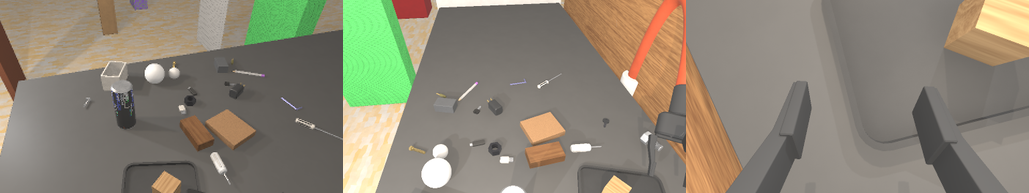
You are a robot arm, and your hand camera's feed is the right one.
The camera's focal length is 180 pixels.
**Question:** In the left-right direction, how far is the cube from the fingers in mm? No need to be exact.
**Answer:** Right by 85 millimeters

**Question:** How far forward, along the gripper's axis, is the cube from the tips of the jaws in mm? No need to be exact.
**Answer:** Roughly 41 millimeters

